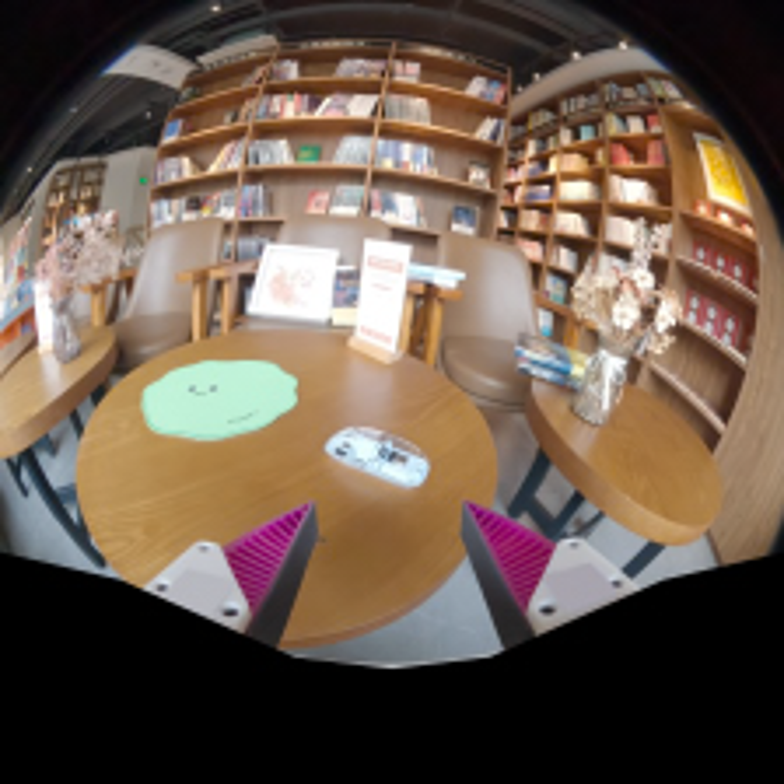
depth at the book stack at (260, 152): 139.9 centimetres
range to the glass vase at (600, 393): 45.3 centimetres
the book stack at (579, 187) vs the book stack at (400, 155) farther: The book stack at (579, 187)
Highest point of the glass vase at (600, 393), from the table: 15.2 centimetres
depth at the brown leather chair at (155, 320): 91.2 centimetres
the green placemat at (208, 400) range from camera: 37.8 centimetres
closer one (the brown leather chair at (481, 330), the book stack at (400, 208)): The brown leather chair
